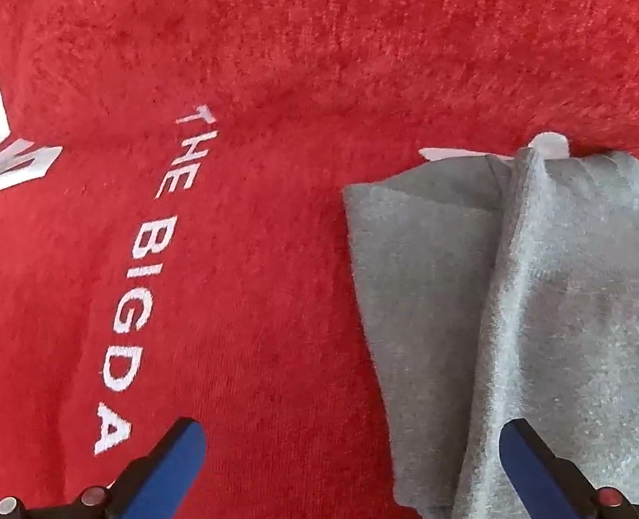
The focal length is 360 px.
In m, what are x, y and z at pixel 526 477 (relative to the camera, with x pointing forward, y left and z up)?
(0.074, -0.058, -0.059)

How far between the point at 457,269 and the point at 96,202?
0.888 feet

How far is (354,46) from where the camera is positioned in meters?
0.178

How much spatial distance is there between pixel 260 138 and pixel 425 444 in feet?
0.723

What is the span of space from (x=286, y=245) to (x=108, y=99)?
19.9cm

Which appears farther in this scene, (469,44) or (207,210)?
(207,210)

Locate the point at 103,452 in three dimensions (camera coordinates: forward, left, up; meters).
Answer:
(0.162, 0.133, -0.106)

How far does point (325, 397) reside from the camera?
0.523ft

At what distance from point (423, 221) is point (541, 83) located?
0.412 ft

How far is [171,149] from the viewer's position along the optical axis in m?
0.261

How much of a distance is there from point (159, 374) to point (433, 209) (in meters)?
0.174

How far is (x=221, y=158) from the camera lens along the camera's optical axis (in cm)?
24.5

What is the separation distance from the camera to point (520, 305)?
15.4cm

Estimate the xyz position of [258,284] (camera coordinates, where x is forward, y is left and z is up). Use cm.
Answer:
(19.5, 3.3, -1.3)

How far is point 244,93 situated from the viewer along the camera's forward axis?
229 millimetres

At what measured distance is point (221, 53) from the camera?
0.642ft

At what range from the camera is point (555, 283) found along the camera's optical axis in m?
0.159

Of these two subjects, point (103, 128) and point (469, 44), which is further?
point (103, 128)

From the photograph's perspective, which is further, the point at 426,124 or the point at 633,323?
the point at 426,124

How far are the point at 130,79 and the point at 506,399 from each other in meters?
0.308

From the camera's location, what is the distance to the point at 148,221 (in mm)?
235
